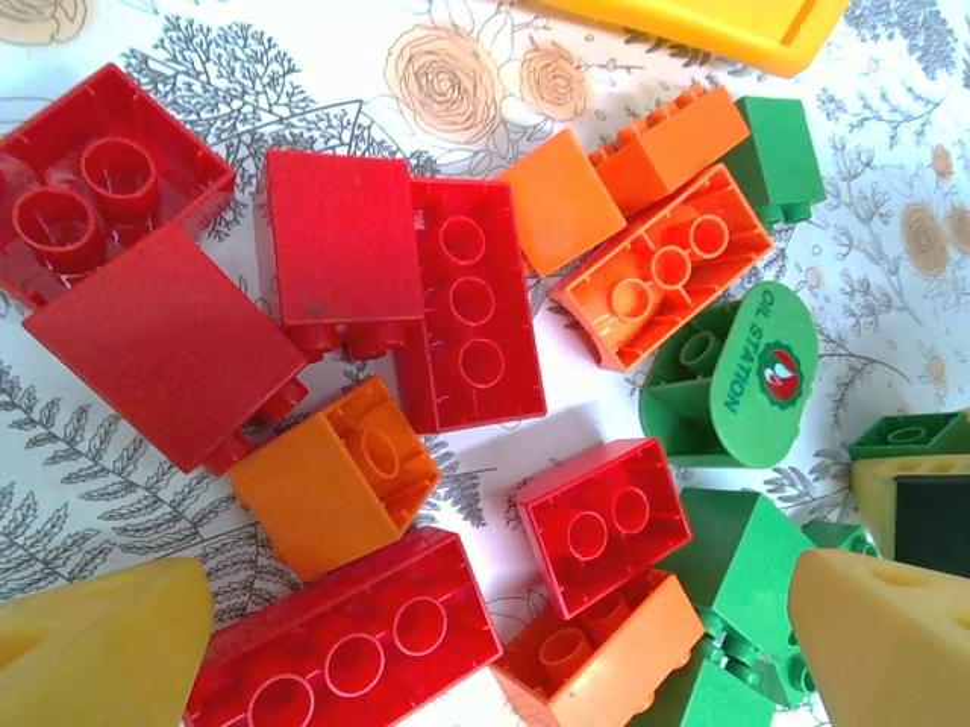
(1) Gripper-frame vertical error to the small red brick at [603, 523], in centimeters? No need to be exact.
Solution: Down: 4 centimeters
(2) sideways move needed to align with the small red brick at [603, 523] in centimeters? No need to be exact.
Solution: Right: 3 centimeters
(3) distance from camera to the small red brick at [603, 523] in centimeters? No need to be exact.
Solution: 16 centimeters
